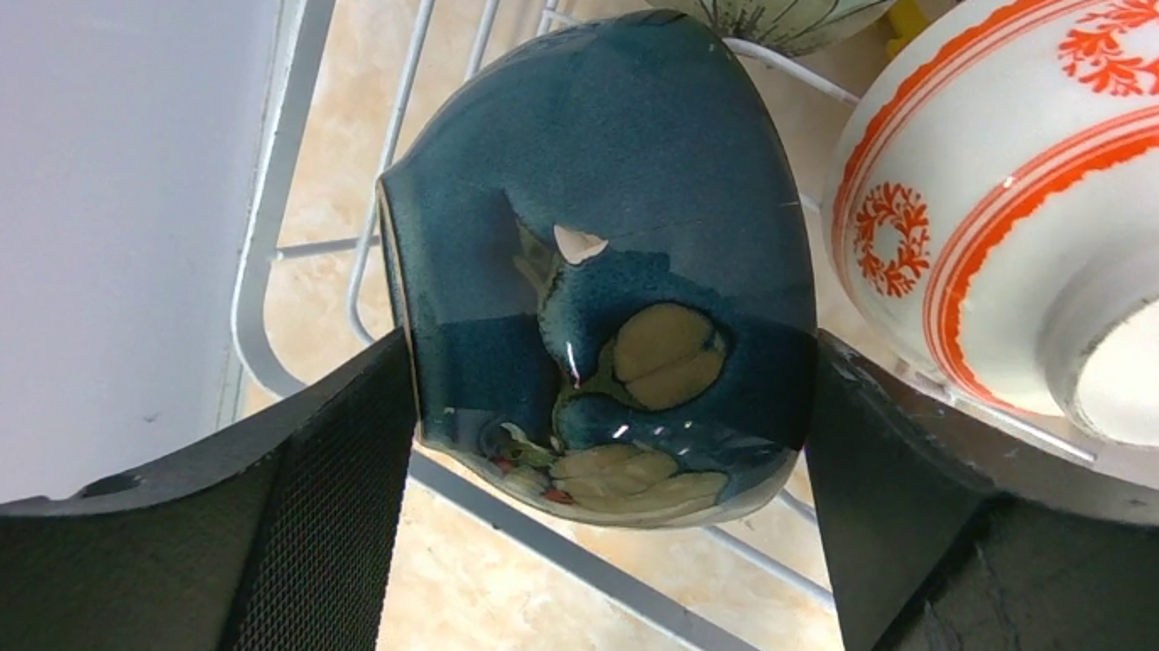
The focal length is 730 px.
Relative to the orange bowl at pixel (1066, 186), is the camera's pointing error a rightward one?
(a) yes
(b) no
(b)

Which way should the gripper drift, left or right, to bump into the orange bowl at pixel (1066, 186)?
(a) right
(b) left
(a)

